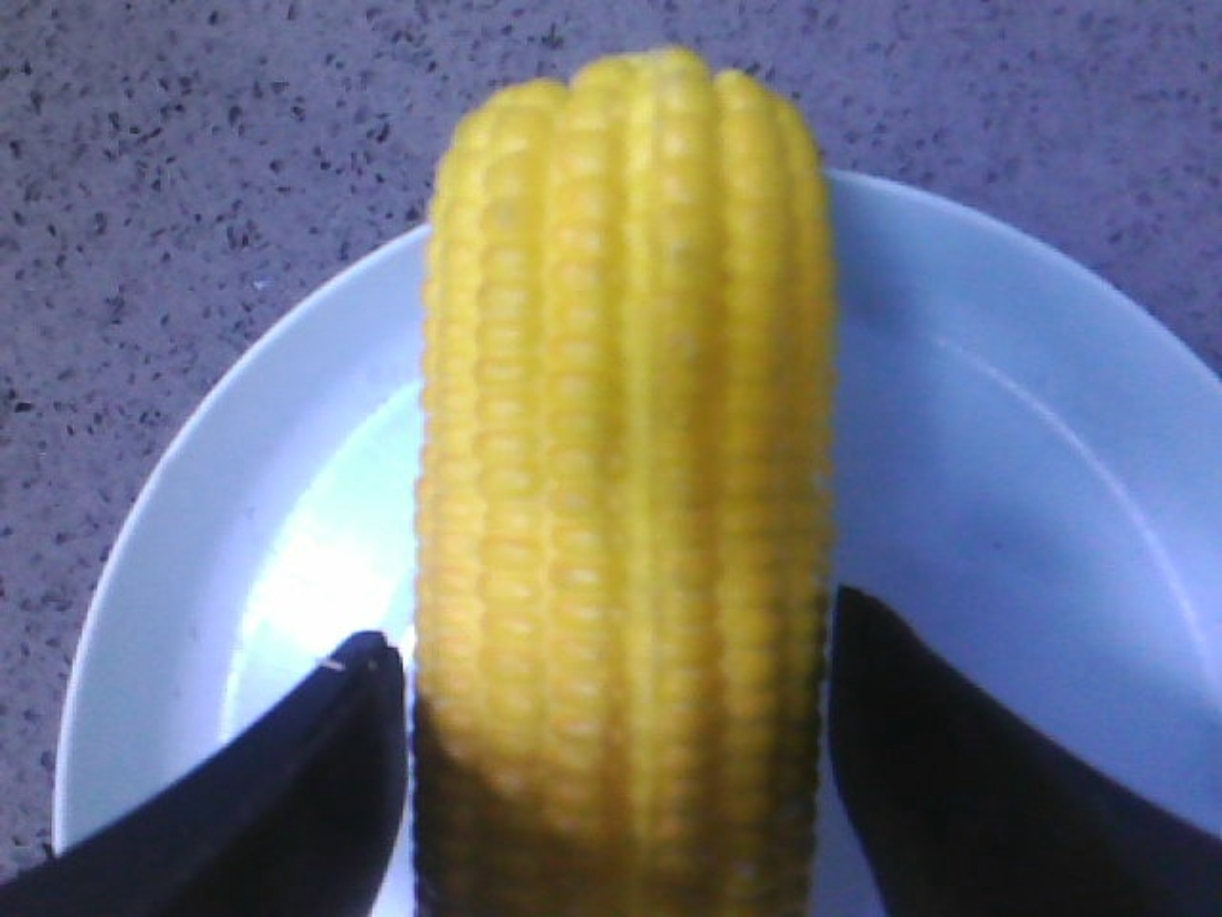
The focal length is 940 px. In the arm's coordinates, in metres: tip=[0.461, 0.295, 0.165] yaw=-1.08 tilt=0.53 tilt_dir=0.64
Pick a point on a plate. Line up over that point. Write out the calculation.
Plate: pixel (1028, 434)
Going straight down, the gripper lands at: (629, 694)
Error right in the picture ≈ 0.060 m
Error up in the picture ≈ 0.036 m
Picture right, in the arm's axes = (cos(yaw), sin(yaw)) = (cos(-1.08), sin(-1.08)) = (0.471, -0.882)
Picture up, in the arm's axes = (-sin(yaw), cos(yaw)) = (0.882, 0.471)
Move = error right * picture right + error up * picture up = 0.060 * (0.471, -0.882) + 0.036 * (0.882, 0.471) = (0.060, -0.036) m
Target = tip + move = (0.461, 0.295) + (0.060, -0.036) = (0.521, 0.259) m
Length of the move = sqrt(0.060^2 + (-0.036)^2) = 0.070 m
Lined up already (within 0.02 m)? 0.070 >= 0.02, so no
